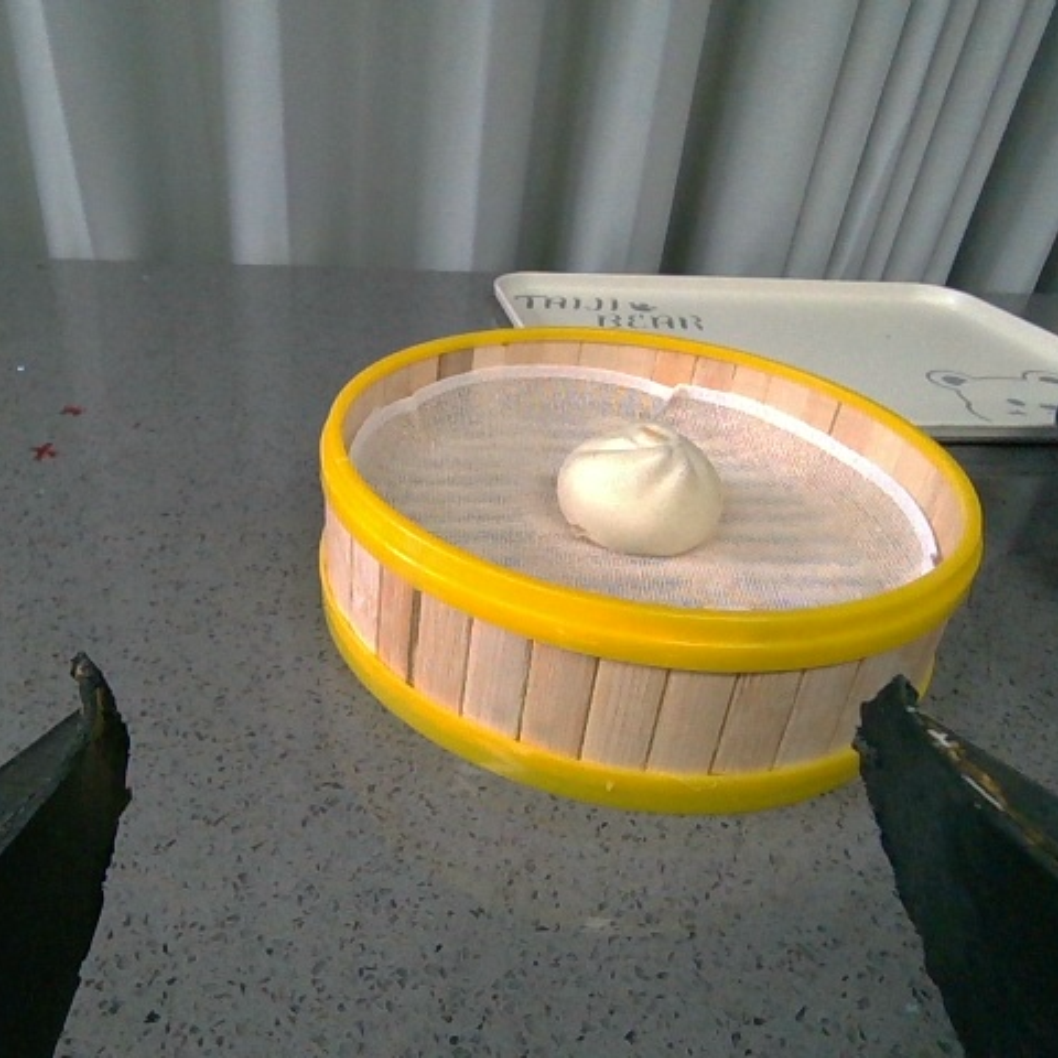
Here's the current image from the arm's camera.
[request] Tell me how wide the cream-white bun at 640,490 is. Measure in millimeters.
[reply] I'd estimate 53 millimeters.
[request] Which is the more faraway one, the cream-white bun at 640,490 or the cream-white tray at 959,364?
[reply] The cream-white tray, by depth.
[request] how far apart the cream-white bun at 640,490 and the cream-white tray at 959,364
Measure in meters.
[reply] Close to 0.44 meters.
